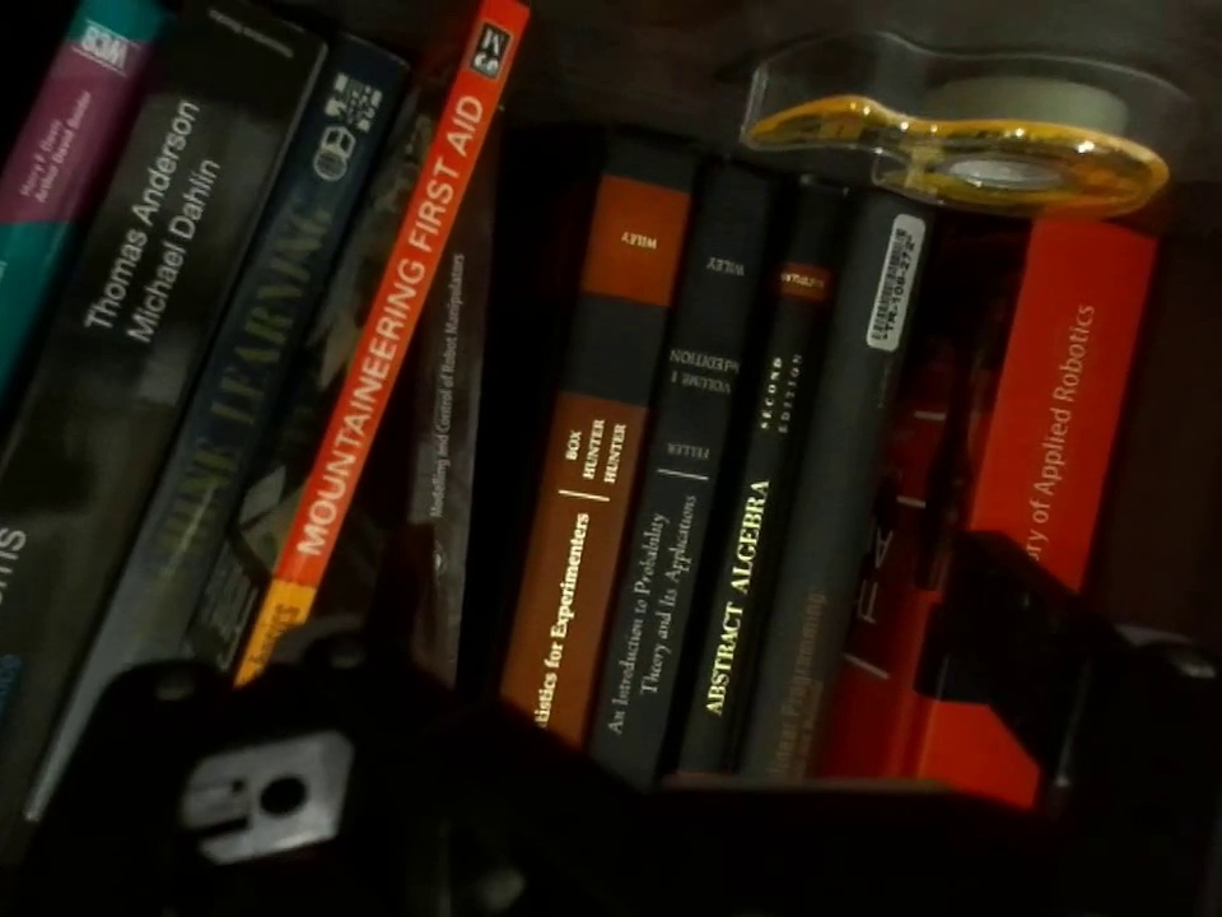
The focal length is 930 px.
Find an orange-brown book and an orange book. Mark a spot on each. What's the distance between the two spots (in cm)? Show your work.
Orange-brown book: pixel (640, 208), depth ~ 28.5 cm
Orange book: pixel (363, 386), depth ~ 20.2 cm
Difference in the image plane ~ 9.3 cm
Depth difference = 28.5 - 20.2 = 8.3 cm
Straight-line distance = sqrt(difference in the image plane**2 + depth difference**2) = sqrt(9.3**2 + 8.3**2) = 12.5 cm
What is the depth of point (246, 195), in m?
0.238
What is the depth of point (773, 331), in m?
0.304
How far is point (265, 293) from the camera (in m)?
0.247
